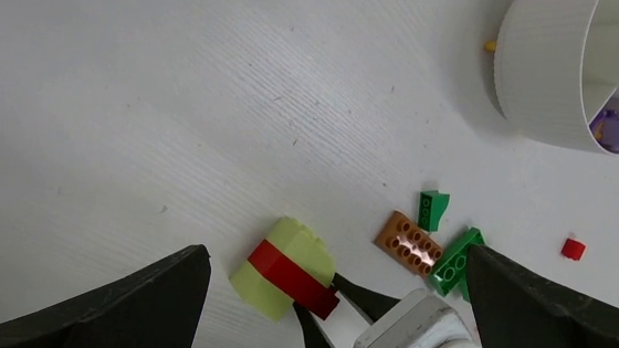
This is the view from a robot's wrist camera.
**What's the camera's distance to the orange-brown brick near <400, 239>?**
Approx. 35.6 centimeters.

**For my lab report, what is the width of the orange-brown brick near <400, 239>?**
Approx. 3.3 centimeters.

